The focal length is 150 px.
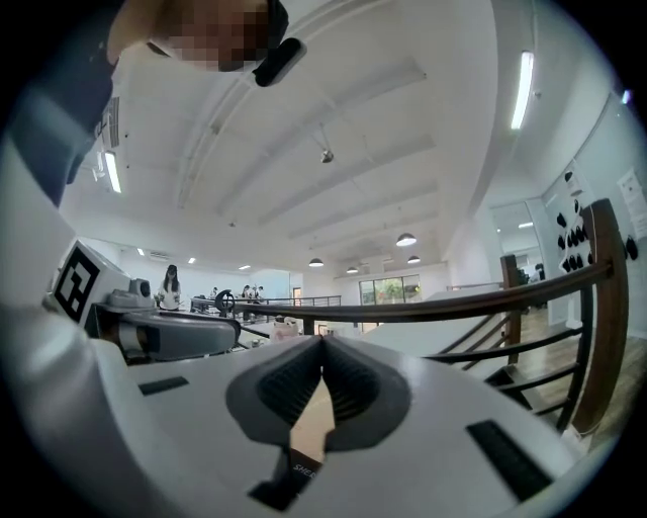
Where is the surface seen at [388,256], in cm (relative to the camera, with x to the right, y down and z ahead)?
(283.5, -15.2, 665.4)

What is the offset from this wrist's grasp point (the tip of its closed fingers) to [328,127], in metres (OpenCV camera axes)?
(0.028, -2.252, 1.954)

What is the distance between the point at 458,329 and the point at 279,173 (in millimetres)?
4318

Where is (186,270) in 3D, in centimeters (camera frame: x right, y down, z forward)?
(-648.1, 50.1, 552.7)

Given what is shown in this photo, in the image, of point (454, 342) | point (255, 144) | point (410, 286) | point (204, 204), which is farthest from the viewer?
point (410, 286)

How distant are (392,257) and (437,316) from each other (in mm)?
6889

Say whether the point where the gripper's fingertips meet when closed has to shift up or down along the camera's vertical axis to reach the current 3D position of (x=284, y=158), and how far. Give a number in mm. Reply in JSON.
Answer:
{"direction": "up", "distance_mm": 1997}

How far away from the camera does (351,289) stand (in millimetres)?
7303

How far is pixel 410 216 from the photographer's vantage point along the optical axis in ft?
16.082

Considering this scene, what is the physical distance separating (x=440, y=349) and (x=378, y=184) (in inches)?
148.81

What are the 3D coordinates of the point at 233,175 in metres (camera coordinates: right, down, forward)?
(-2.158, -1.941, 2.904)

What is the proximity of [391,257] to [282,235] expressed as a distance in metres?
5.072

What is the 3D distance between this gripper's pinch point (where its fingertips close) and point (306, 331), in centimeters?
84.9

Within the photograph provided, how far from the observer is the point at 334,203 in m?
4.472

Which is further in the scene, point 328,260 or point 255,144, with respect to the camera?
point 328,260

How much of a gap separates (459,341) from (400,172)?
359.0 cm

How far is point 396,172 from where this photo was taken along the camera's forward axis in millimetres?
3182

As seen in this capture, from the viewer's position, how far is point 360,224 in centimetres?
549.5

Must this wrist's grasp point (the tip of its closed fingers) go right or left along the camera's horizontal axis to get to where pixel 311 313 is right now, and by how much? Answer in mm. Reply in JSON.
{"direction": "left", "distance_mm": 77}

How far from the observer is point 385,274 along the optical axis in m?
6.796

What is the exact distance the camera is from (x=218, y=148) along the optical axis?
2132 mm

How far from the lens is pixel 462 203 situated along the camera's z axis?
209.8 cm

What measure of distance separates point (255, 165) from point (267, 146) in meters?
0.592

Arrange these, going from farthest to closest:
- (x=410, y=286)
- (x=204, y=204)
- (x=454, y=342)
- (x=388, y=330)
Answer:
(x=410, y=286)
(x=204, y=204)
(x=388, y=330)
(x=454, y=342)

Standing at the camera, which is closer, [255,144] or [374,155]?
[255,144]

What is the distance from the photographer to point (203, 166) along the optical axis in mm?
2140

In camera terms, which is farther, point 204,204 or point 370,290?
point 370,290
